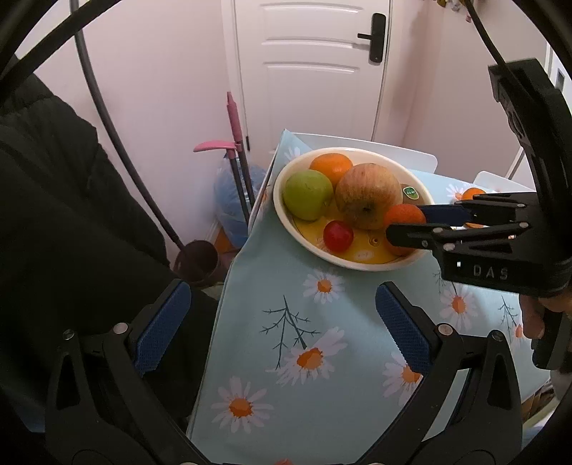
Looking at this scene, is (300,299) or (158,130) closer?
(300,299)

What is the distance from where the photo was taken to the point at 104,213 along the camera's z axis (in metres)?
0.27

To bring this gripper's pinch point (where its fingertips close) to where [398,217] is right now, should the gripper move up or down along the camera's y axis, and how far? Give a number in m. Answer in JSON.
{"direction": "up", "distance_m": 0.036}

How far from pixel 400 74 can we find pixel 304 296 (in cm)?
116.2

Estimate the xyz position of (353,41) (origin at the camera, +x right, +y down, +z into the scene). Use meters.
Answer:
(0.332, -0.848, 0.760)

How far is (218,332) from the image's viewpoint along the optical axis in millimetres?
154

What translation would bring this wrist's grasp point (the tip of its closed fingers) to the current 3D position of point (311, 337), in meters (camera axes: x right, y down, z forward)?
(0.024, 0.069, 0.042)

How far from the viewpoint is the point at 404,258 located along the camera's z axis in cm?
18.7

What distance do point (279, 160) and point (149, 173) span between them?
21.11 inches

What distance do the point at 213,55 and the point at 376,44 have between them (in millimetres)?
772

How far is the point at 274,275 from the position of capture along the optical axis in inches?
8.41

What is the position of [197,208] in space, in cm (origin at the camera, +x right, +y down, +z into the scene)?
(-39.3, -4.8, 95.4)

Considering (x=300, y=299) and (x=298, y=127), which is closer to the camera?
(x=300, y=299)

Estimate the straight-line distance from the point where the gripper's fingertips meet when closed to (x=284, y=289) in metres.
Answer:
0.08

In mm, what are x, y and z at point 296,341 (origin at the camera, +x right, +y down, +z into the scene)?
(11, 106, 171)

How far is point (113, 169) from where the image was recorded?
321mm

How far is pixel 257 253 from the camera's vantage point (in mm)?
220

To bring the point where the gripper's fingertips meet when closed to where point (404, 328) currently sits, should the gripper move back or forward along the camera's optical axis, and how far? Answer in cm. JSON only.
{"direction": "back", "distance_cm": 5.6}

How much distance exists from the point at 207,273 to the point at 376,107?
1165 mm

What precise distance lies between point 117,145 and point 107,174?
6.8 cm

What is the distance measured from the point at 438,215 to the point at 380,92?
1080 millimetres

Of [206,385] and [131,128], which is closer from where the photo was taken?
[206,385]

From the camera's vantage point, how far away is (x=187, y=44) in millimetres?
583

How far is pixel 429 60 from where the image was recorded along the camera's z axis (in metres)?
0.64

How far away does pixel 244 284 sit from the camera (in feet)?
0.65

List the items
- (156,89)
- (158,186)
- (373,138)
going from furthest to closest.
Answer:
(373,138), (158,186), (156,89)

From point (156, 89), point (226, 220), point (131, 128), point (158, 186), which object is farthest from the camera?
point (226, 220)
